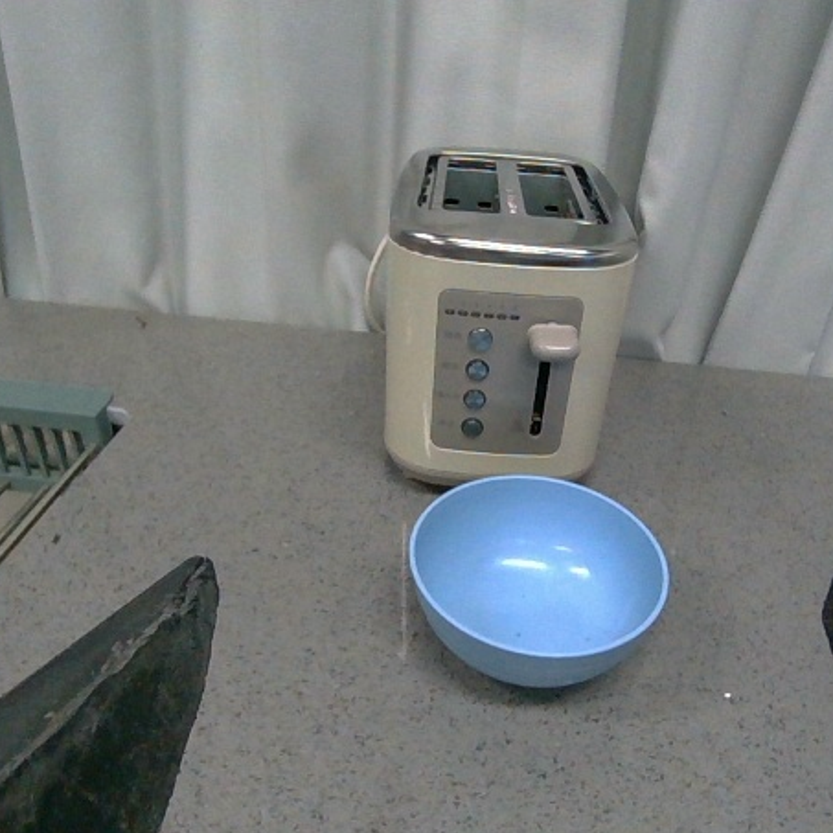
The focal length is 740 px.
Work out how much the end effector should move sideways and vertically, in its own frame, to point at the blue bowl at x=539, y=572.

4.6 centimeters right, 21.6 centimeters down

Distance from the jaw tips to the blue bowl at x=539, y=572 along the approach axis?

Around 26.5 centimeters

